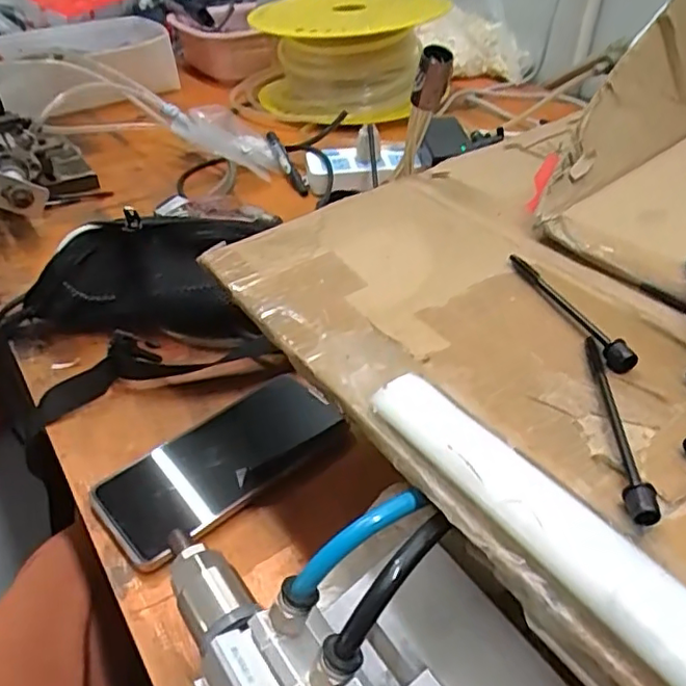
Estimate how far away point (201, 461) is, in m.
0.410
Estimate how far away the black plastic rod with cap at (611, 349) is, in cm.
30.8
